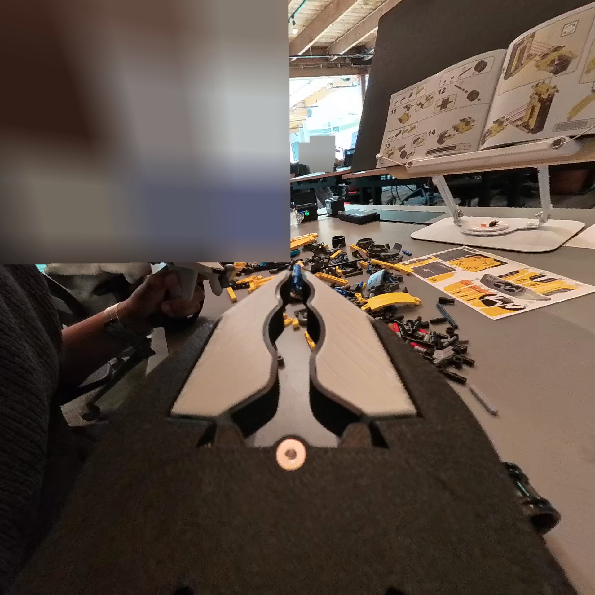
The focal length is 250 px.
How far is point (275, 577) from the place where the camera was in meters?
0.038

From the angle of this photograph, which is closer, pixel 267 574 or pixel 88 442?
pixel 267 574

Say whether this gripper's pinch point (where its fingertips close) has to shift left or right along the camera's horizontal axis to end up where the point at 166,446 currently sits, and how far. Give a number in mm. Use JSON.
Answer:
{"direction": "left", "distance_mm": 30}

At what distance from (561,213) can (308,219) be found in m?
0.620

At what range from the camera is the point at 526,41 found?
1.010ft

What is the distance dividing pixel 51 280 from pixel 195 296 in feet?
3.221

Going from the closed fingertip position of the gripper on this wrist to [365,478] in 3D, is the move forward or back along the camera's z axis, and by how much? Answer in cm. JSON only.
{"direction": "back", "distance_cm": 10.4}

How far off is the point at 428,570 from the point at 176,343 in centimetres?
34.1

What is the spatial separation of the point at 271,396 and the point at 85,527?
0.140ft

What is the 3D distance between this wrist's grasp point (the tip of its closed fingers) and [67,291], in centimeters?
121.5

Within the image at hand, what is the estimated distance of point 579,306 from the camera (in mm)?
249

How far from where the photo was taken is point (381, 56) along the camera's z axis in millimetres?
497

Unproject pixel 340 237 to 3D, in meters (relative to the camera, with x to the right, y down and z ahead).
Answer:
(0.097, -0.136, 0.564)

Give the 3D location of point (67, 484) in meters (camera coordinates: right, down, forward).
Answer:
(-0.182, 0.148, 0.198)

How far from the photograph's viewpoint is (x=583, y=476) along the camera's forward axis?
0.134 meters

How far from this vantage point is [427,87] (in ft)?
1.365

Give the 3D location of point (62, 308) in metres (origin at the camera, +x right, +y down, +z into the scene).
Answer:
(-0.907, 0.044, 0.965)

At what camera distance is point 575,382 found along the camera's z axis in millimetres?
181

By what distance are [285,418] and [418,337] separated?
0.148 metres

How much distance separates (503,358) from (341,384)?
0.707 feet

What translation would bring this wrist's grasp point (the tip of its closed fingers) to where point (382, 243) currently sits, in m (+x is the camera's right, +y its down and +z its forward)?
(0.178, -0.098, 0.371)

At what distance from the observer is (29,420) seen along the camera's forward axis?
17.5 centimetres

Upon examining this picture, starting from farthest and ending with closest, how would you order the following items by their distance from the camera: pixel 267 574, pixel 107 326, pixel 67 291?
1. pixel 67 291
2. pixel 107 326
3. pixel 267 574

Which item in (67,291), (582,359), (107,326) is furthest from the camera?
(67,291)

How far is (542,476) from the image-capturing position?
138 millimetres

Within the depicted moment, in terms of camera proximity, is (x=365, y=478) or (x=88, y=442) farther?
(x=88, y=442)

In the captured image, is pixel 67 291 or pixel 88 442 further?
pixel 67 291
